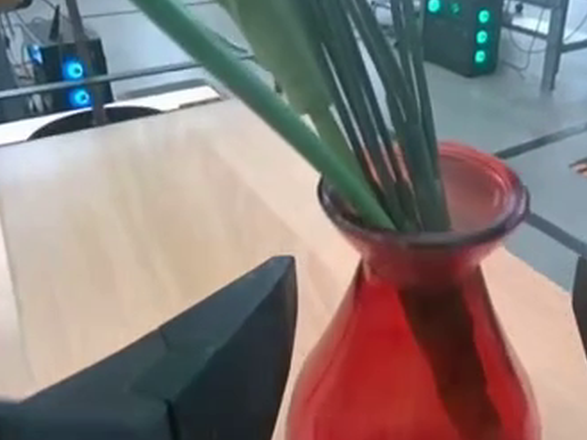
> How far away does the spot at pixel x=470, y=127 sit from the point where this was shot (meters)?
Approximately 2.728 m.
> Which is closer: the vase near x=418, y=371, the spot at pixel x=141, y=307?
the vase near x=418, y=371
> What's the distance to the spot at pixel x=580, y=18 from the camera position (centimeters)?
Looks like 337.5 cm.
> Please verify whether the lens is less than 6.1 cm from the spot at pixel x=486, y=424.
No.
